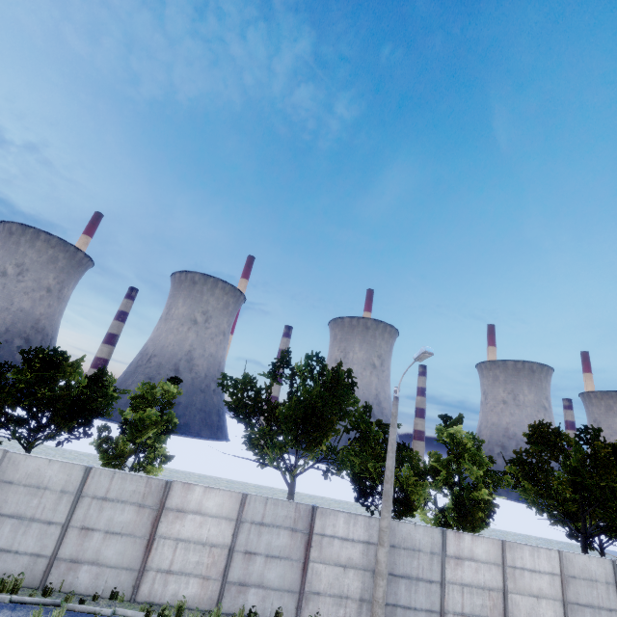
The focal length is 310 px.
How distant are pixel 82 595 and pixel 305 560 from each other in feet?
24.9

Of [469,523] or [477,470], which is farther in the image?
[477,470]

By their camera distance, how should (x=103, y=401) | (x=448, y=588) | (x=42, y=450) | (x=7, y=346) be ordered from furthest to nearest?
1. (x=7, y=346)
2. (x=42, y=450)
3. (x=103, y=401)
4. (x=448, y=588)

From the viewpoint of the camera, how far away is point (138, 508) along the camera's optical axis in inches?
444

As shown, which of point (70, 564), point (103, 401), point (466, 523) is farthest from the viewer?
point (103, 401)

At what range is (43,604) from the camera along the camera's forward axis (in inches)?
373

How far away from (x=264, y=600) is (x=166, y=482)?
18.2 ft

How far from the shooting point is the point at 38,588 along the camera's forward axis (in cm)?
1013

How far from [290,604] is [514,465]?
15894 millimetres

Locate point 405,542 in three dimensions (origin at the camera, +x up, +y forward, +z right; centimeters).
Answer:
(-972, 1283, 403)

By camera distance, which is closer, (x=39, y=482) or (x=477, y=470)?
(x=39, y=482)

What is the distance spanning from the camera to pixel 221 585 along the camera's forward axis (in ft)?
36.5

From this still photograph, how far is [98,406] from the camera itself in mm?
16547

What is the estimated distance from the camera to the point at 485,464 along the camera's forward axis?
15.9 metres

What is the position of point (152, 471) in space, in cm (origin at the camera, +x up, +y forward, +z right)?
(-867, 1638, -826)

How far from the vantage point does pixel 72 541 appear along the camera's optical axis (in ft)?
34.9

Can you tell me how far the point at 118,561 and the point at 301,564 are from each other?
6517mm

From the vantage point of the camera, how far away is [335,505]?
32.6 metres

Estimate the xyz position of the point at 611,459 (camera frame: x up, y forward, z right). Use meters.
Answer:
(-8.59, 17.56, 17.26)

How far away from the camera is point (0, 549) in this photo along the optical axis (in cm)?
1023

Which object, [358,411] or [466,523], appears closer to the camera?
[466,523]

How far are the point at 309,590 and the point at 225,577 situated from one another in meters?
3.22

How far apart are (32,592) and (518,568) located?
727 inches
